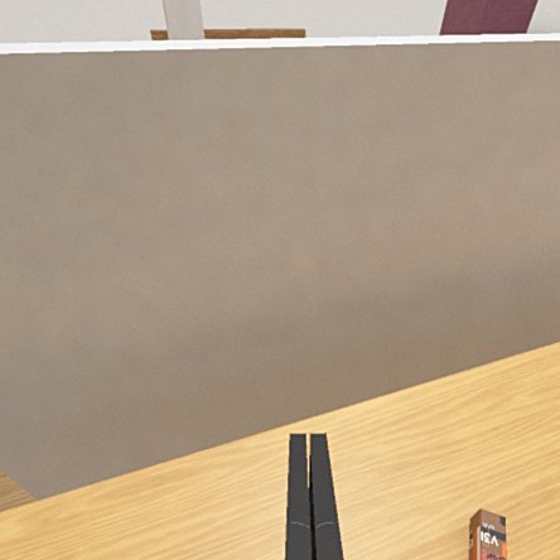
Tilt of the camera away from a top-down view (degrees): 49
